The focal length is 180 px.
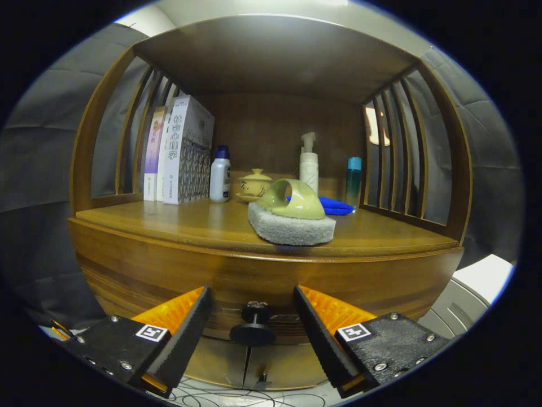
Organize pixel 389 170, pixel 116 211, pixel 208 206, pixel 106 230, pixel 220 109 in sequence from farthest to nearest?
pixel 220 109 → pixel 389 170 → pixel 208 206 → pixel 116 211 → pixel 106 230

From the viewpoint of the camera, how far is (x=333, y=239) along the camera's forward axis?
17.2 centimetres

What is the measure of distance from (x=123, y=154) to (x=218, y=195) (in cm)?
21.7

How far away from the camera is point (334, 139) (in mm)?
477

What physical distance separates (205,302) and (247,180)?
28.8 centimetres

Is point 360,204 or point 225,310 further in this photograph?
point 360,204

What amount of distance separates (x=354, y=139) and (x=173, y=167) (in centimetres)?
48.0

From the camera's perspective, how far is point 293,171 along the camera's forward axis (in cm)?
48.8

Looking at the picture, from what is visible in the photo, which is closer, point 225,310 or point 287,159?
point 225,310

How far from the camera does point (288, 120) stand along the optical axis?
0.469 m

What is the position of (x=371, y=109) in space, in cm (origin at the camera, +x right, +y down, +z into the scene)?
(29.2, -30.2, 39.8)

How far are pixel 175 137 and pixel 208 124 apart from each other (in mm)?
143

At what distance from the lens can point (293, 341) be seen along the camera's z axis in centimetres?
13.9

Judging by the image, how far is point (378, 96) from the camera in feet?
1.117

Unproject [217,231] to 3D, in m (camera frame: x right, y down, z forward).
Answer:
(-0.051, 0.030, 0.169)

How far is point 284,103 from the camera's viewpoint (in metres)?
0.462

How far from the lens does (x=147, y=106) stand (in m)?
0.266

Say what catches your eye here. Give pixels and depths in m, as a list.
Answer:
- blue cloth (335, 206): 0.327 m
- shelf stand books (180, 152): 0.293 m
- small lidded pot (254, 184): 0.366 m
- green handle (308, 204): 0.159 m
- teal bottle (353, 180): 0.400 m
- pump bottle (309, 164): 0.405 m
